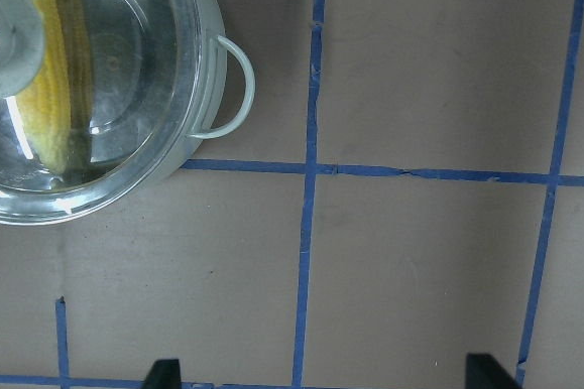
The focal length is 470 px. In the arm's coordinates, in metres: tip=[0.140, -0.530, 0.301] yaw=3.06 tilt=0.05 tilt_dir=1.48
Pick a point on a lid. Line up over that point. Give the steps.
Lid: pixel (123, 107)
Spot straight below the gripper: (299, 214)
Offset right in the picture ≈ -0.151 m
Offset up in the picture ≈ 0.103 m
Picture right, in the arm's axes = (cos(yaw), sin(yaw)) = (cos(3.06), sin(3.06)) = (-0.997, 0.082)
Picture up, in the arm's axes = (-sin(yaw), cos(yaw)) = (-0.082, -0.997)
Move = offset right × picture right + offset up × picture up = -0.151 × (-0.997, 0.082) + 0.103 × (-0.082, -0.997) = (0.142, -0.115) m
Goal = tip + move = (0.140, -0.530) + (0.142, -0.115) = (0.282, -0.645) m
Distance to move = √(0.142² + (-0.115)²) = 0.183 m
Lined up already (within 0.02 m)? 0.183 ≥ 0.02, so no
